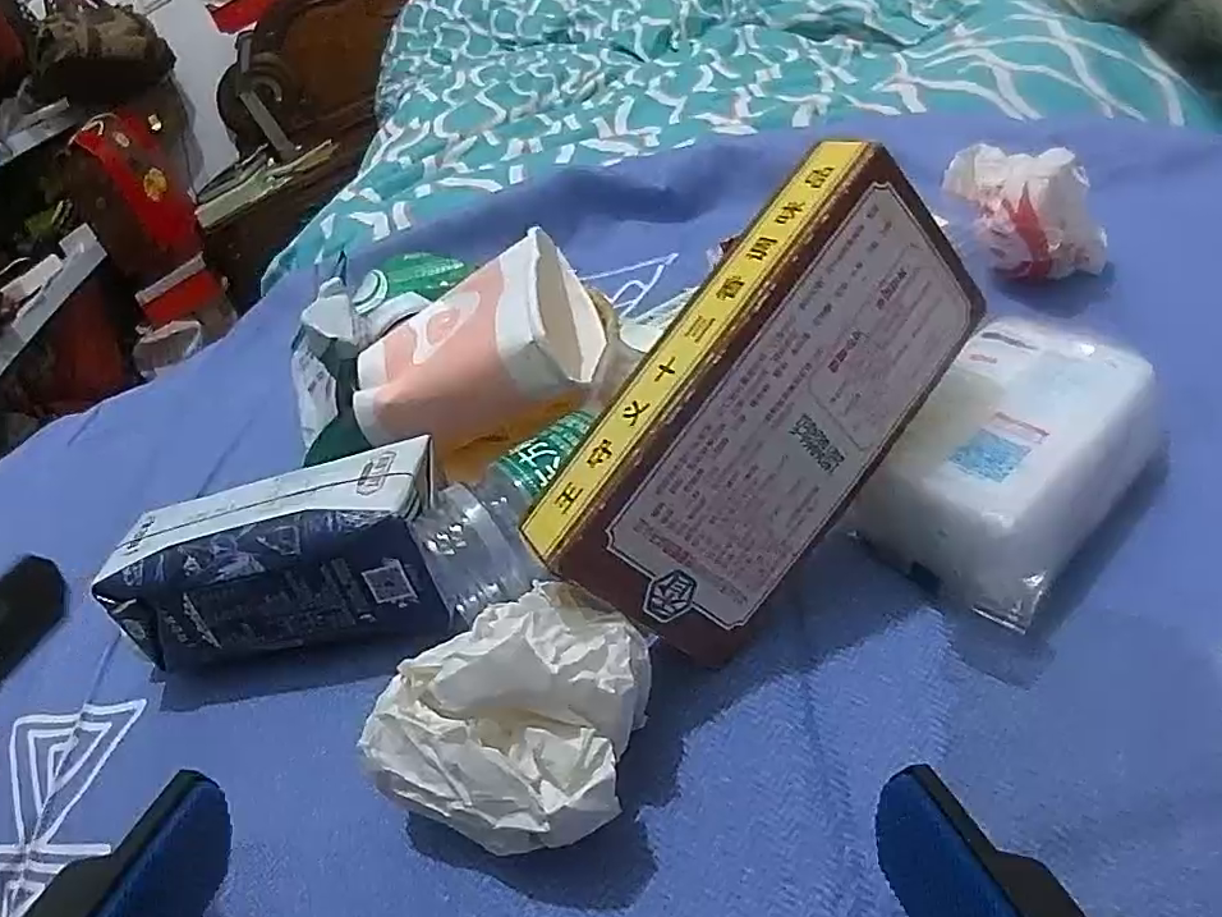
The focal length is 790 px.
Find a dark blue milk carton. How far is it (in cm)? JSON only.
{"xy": [285, 558], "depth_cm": 22.2}
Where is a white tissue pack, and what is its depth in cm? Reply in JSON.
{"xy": [1014, 455], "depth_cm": 17.1}
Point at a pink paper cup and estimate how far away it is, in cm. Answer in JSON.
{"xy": [483, 353], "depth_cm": 25.1}
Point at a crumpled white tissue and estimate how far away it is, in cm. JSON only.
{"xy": [509, 730], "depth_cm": 16.2}
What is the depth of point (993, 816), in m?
0.145
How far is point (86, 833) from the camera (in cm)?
22.9
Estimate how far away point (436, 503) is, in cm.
21.5
